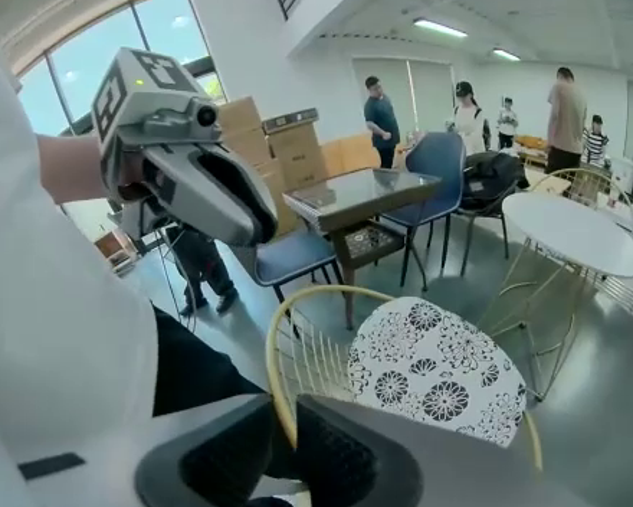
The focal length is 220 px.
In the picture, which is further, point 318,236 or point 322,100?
point 322,100

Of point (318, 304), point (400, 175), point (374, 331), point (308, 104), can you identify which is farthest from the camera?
point (308, 104)

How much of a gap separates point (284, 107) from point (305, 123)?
1.544m

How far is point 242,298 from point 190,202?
164.3 cm

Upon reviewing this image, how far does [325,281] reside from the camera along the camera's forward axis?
5.204ft

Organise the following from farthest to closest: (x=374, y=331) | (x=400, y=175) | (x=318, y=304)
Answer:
(x=318, y=304) > (x=400, y=175) > (x=374, y=331)

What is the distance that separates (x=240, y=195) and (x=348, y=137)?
15.161 ft

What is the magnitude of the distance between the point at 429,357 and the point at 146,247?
179.24 inches

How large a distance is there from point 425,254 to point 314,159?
73.34 inches

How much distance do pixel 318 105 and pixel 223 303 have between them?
3.997 m

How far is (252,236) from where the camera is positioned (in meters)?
0.137

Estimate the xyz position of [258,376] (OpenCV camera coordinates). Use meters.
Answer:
(-0.310, 0.666, 1.028)

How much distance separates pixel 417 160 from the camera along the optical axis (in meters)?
1.414

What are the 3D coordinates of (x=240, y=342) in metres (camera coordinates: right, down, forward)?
(-0.483, 0.563, 1.259)

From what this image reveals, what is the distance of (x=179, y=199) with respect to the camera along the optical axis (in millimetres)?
129

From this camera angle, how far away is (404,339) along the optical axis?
1.602 ft

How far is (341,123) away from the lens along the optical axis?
4140mm

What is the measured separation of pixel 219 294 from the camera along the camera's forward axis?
1528mm

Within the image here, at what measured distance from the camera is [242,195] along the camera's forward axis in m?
0.175

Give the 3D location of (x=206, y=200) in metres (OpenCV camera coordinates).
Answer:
(-0.068, -0.035, 0.127)

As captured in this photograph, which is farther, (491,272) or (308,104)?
(308,104)

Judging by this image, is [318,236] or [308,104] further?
[308,104]

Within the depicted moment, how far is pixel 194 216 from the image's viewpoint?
5.17 inches
